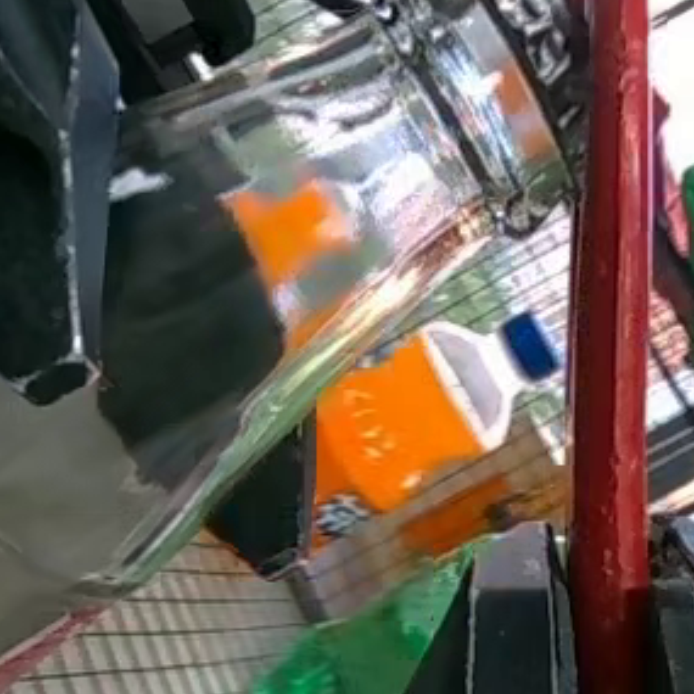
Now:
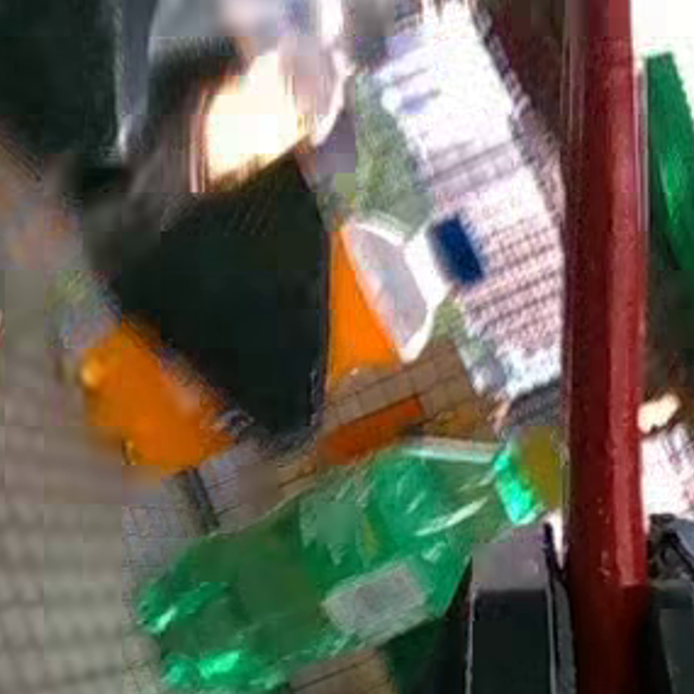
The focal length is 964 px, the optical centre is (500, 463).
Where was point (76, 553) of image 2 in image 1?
[197, 653]
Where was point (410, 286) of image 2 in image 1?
[485, 377]
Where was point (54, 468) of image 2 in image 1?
[173, 574]
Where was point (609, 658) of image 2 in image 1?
on the gripper
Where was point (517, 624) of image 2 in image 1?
on the gripper
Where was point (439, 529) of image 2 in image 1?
hidden
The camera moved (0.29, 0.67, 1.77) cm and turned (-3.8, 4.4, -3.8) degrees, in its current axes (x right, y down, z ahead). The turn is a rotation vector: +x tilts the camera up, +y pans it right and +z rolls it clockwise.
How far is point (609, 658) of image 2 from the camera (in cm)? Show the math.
In image 1: it moves with the camera, so can't triangulate
Depth ≈ 7.6 cm
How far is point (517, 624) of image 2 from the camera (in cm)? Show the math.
In image 1: it moves with the camera, so can't triangulate
Depth ≈ 7.3 cm
